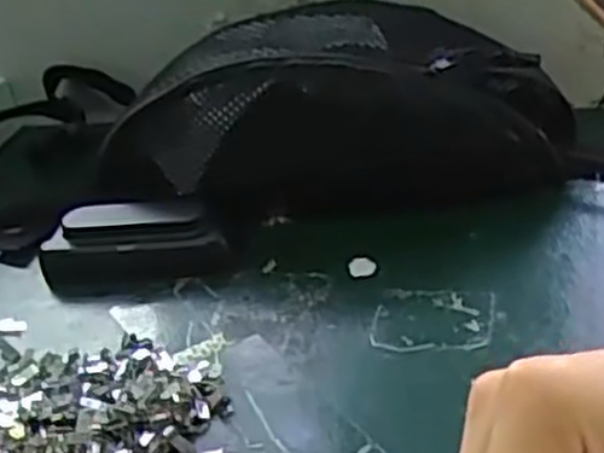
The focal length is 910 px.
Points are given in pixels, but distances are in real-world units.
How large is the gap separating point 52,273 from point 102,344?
0.280ft

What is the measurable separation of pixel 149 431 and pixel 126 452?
0.047ft

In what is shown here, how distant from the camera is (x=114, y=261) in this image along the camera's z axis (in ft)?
1.655

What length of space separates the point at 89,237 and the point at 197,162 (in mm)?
72

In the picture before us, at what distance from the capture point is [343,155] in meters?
0.499

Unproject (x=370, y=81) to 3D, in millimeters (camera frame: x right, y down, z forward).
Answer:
(37, -78, 492)

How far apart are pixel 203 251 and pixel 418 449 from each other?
0.185m

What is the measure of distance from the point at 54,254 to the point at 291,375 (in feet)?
0.573

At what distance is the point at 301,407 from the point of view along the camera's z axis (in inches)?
15.39

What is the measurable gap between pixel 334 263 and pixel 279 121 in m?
0.083

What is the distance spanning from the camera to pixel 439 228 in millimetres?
506

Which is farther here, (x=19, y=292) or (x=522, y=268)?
(x=19, y=292)

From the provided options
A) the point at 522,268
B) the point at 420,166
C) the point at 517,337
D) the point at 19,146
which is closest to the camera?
the point at 517,337

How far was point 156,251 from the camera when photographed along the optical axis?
501 mm

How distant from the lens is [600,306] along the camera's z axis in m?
0.415

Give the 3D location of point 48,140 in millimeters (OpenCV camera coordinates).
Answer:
(-174, -59, 650)

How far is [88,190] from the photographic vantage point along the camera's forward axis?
53.2 centimetres

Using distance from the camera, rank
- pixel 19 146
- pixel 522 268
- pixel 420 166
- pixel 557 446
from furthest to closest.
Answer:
1. pixel 19 146
2. pixel 420 166
3. pixel 522 268
4. pixel 557 446

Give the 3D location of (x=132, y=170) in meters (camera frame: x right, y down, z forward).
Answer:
(-0.095, -0.031, 0.523)

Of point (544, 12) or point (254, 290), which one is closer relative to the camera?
point (254, 290)

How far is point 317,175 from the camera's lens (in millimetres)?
508

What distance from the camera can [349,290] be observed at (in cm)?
46.2
